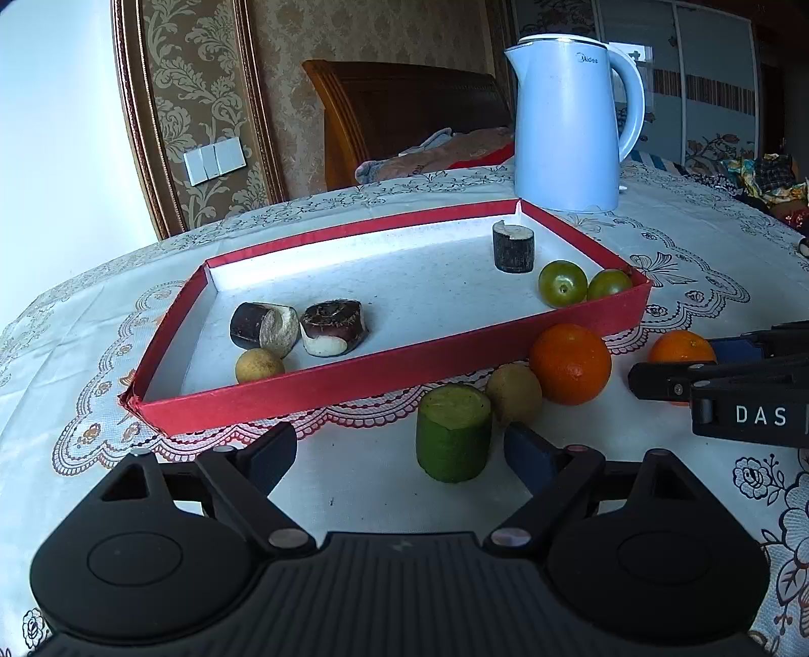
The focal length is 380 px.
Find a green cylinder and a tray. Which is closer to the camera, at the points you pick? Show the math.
Green cylinder: at (453, 434), depth ≈ 14.3 cm
Tray: at (353, 377), depth ≈ 18.5 cm
Depths: 14.3 < 18.5
Closer: green cylinder
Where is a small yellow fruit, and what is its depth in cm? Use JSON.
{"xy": [258, 364], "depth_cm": 19.4}
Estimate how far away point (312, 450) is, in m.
0.175
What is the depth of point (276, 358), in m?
0.203
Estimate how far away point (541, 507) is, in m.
0.069
